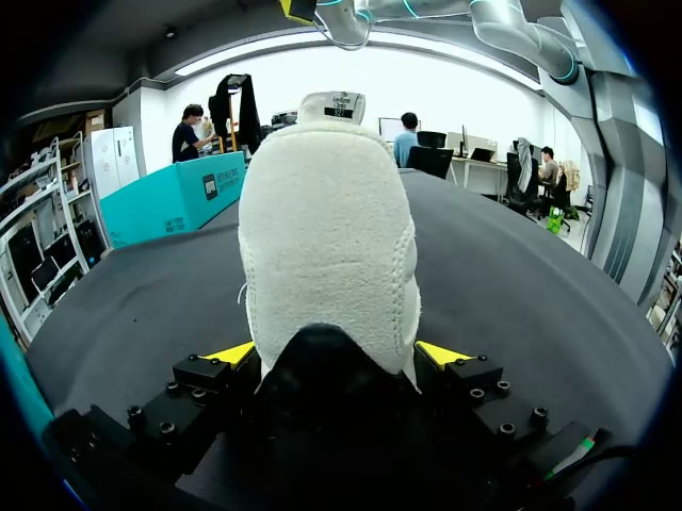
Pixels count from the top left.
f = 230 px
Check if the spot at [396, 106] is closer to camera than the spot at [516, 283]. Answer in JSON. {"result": false}
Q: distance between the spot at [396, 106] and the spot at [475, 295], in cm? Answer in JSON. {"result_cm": 329.7}
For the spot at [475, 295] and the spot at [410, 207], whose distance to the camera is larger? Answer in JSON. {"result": "spot at [410, 207]"}
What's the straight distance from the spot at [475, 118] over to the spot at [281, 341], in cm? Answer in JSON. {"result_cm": 405.5}
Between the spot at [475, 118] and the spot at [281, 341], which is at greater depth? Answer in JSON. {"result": "spot at [475, 118]"}
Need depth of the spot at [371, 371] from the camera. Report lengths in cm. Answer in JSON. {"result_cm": 6.5}
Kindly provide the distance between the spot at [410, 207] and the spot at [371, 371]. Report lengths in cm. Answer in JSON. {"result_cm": 37.2}
